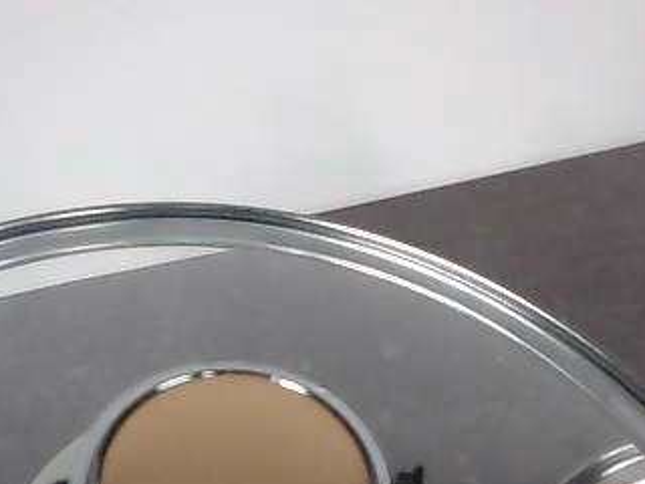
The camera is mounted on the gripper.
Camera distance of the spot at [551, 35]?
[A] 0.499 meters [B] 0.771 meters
B
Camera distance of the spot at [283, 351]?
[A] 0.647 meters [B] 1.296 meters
A
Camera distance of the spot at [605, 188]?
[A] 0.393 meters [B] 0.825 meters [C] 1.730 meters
B
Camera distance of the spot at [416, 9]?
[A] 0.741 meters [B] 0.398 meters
A
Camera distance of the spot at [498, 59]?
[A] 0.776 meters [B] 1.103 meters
A
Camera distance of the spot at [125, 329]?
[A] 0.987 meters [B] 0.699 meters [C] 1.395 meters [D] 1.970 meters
B
